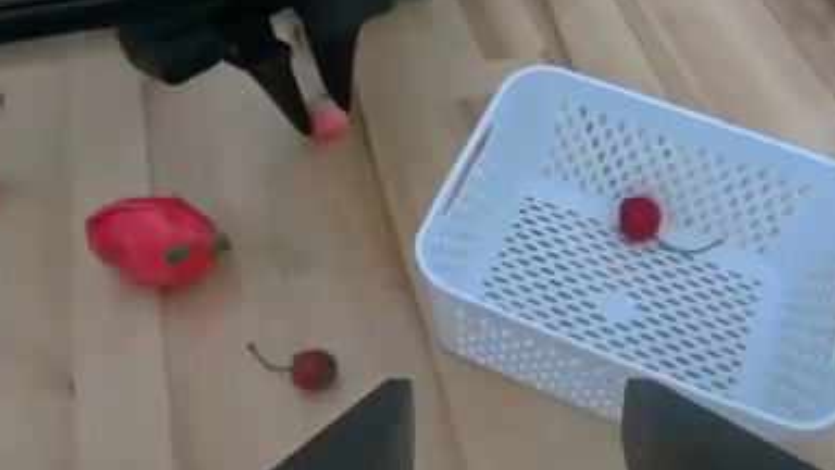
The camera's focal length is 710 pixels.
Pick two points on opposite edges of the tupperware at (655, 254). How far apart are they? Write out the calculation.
Actual span ≈ 15.9 cm
Endpoints: (602, 415), (702, 114)
Span in pixels = √((702 − 602)² + (415 − 114)²) = 317 px
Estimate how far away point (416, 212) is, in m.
0.43
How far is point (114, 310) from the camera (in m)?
0.39
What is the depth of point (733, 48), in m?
0.50
